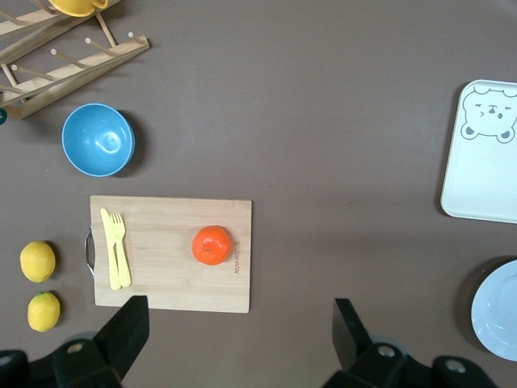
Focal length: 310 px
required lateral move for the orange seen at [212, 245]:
left
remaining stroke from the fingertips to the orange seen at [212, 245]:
16 inches
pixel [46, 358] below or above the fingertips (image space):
below
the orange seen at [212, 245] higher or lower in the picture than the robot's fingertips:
higher
